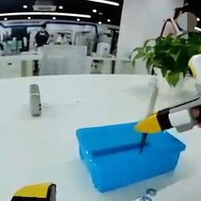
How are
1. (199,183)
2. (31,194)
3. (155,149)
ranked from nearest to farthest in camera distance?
1. (31,194)
2. (199,183)
3. (155,149)

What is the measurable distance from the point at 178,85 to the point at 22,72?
92.90 inches

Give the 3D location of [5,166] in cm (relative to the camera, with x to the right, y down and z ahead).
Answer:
(-18.5, 11.8, 26.6)

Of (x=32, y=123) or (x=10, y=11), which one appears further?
(x=10, y=11)

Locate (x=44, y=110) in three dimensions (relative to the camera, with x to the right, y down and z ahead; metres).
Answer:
(-0.184, 0.032, 0.529)

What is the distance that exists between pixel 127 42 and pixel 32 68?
1.90m

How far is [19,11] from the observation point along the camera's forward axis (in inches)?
170.24

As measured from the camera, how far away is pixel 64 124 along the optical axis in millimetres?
448

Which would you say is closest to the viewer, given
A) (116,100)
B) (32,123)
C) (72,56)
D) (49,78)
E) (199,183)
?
(199,183)

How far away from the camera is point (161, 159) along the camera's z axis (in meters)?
0.25

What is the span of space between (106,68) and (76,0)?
260.1 cm

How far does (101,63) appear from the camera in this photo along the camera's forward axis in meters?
3.64

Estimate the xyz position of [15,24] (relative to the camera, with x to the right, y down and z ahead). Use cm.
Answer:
(-272.0, -226.8, 440.7)

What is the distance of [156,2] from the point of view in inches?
104.49

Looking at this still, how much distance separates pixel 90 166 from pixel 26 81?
820 mm

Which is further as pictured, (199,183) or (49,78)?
(49,78)

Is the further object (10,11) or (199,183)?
(10,11)

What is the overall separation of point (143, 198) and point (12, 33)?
18.128ft

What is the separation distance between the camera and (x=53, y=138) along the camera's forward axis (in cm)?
37.8

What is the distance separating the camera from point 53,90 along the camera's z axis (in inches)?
29.48

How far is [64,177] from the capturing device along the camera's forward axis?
261mm

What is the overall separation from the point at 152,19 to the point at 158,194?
10.153 feet

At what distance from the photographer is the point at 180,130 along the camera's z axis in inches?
9.45
